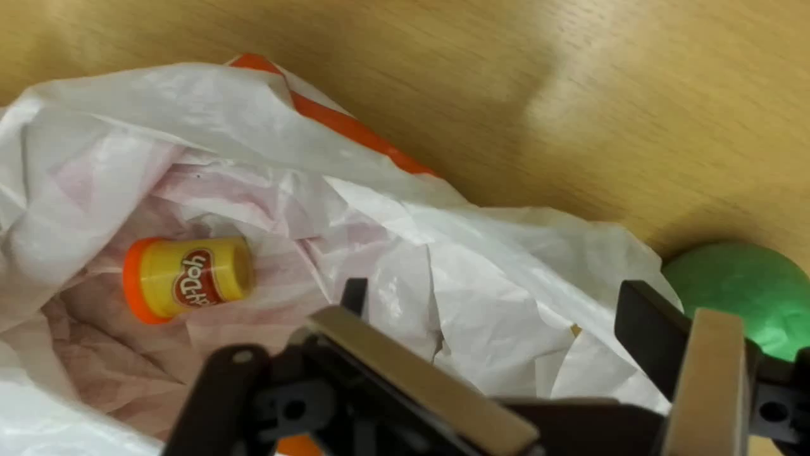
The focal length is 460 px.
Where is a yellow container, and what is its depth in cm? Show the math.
Position in the image: (221, 259)
Endpoints: (186, 241), (187, 312)
Size in pixels = √((187 − 186)² + (312 − 241)²) = 71 px
Real size ≈ 4.0 cm
Depth = focal length × real size / size in pixels = 460 × 4.0 / 71 = 25.9 cm
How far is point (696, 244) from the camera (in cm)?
27.3
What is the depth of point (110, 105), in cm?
19.3
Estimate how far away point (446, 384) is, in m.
0.090
